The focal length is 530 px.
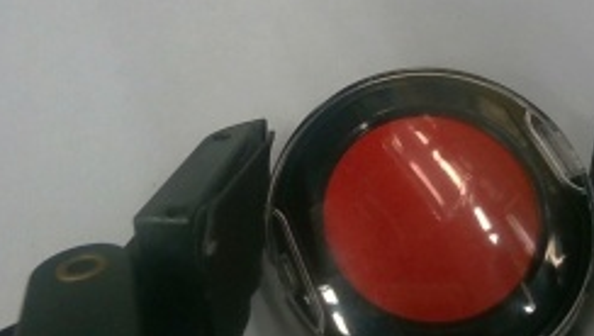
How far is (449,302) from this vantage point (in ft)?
0.257

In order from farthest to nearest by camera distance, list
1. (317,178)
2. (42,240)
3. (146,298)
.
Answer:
1. (42,240)
2. (317,178)
3. (146,298)

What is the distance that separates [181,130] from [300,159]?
4.0cm

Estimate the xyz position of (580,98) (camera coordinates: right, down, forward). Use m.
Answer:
(0.063, -0.015, 0.110)

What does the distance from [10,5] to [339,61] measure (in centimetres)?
8.8

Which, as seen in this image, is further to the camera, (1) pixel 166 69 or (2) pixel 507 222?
(1) pixel 166 69

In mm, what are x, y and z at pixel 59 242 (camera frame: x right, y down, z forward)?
(-47, 15, 115)

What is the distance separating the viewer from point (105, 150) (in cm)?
12.3

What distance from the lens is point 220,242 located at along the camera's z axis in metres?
0.073

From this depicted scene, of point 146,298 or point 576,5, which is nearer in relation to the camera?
point 146,298

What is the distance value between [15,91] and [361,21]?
83 mm

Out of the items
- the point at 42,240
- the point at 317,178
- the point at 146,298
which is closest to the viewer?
the point at 146,298

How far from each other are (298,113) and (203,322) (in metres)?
0.060

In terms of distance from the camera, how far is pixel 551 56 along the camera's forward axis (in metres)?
0.115

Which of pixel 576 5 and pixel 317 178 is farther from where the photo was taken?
pixel 576 5

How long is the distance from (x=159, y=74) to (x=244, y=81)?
2.1cm

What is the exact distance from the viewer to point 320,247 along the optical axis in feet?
0.282

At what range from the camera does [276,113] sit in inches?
4.73

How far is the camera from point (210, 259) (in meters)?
0.070

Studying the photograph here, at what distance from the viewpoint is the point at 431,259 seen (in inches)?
3.18

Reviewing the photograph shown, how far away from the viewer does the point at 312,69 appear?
0.406 feet

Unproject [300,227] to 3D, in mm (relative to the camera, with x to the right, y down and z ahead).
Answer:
(1, 10, 88)

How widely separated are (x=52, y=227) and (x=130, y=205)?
0.63 inches
